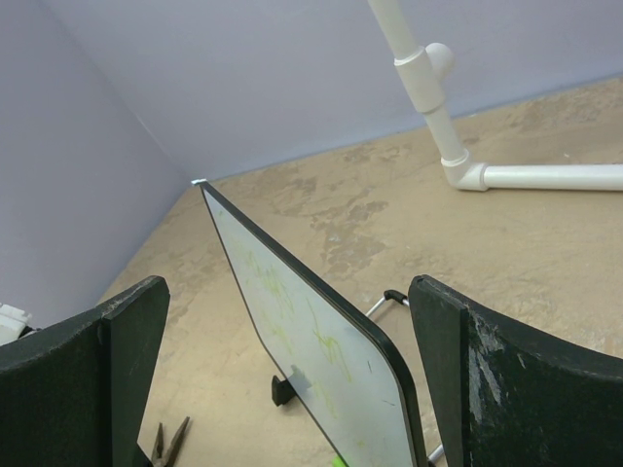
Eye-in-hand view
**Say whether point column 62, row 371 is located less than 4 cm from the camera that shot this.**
no

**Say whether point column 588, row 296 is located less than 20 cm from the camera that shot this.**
no

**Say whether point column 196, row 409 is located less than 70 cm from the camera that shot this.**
yes

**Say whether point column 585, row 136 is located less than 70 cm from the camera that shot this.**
yes

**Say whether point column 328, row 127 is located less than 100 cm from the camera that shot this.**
yes

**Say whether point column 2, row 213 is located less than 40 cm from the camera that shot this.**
no

